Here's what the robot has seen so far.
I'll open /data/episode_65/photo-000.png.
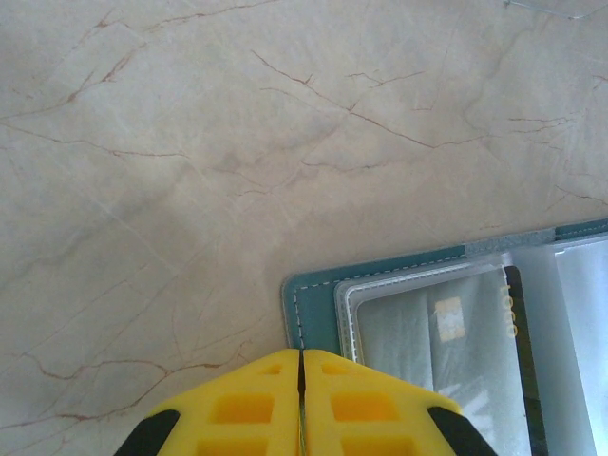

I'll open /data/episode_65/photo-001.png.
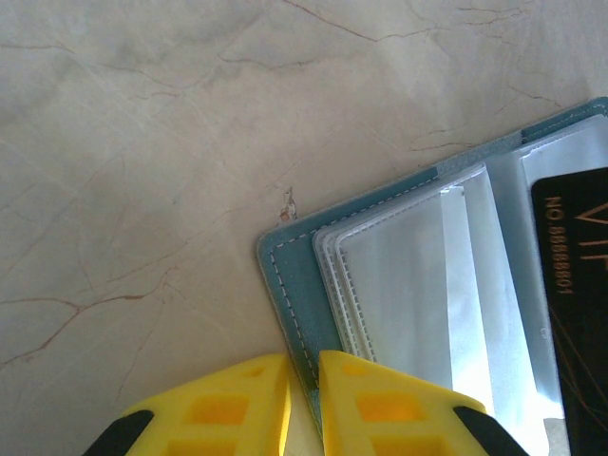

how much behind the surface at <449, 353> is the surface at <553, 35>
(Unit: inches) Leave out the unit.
1.3
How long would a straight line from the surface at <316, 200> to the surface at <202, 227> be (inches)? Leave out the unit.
1.2
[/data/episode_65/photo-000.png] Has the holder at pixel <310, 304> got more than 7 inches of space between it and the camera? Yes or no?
no
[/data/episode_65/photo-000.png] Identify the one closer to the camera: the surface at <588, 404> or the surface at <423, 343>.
surface at <423, 343>
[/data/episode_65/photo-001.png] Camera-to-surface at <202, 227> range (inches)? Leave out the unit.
3.3
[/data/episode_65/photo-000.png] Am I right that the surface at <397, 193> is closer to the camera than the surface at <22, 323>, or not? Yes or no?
no
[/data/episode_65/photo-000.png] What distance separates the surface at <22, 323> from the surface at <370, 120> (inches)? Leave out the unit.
3.8
